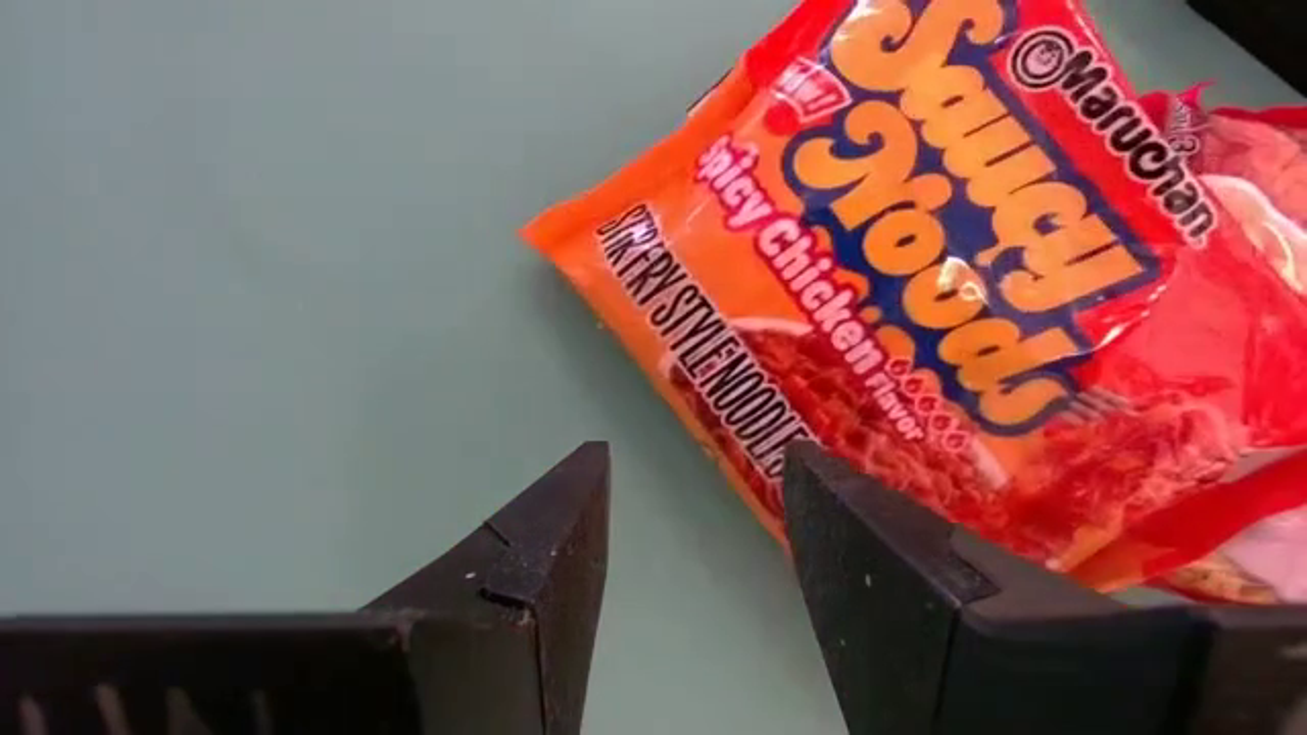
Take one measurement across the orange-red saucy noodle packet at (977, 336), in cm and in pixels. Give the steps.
True size ≈ 12.8 cm
Edges: (747, 53), (1130, 524)
Apparent size = √((1130 - 747)² + (524 - 53)²) = 607 px
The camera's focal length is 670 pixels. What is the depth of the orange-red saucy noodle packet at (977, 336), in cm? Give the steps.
Distance = focal length × true size / apparent size = 670 × 12.8 / 607 = 14.1 cm
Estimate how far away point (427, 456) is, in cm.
16.7
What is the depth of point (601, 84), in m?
0.177
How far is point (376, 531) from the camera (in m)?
0.166
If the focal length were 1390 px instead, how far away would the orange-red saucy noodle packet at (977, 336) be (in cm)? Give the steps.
Distance = focal length × true size / apparent size = 1390 × 12.8 / 607 = 29.3 cm
